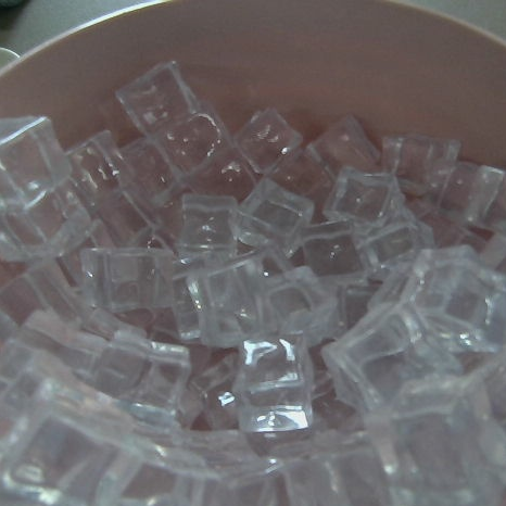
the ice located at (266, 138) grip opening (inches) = 1
